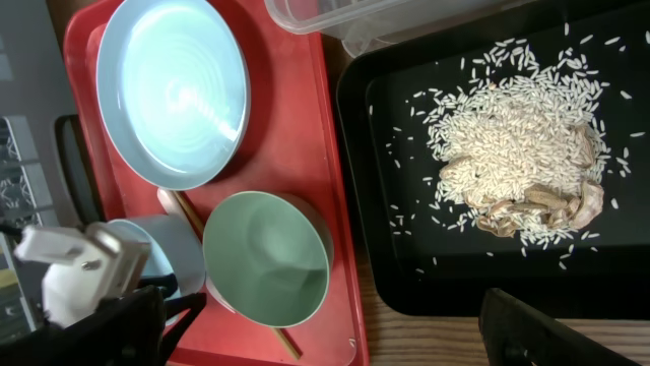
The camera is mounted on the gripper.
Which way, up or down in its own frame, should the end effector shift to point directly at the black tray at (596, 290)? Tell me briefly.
It's down.
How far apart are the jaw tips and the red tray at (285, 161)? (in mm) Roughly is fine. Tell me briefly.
About 211 mm from the red tray at (285, 161).
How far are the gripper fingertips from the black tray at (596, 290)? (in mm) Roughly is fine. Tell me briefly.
222 mm, roughly.
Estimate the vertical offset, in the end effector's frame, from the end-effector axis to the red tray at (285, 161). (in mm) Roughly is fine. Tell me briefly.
Shift 35 mm down.
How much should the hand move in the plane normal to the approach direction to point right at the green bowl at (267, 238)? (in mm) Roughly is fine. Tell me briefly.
You'd move 53 mm to the left and 109 mm down.
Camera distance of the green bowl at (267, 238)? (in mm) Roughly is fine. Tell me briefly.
317 mm, roughly.
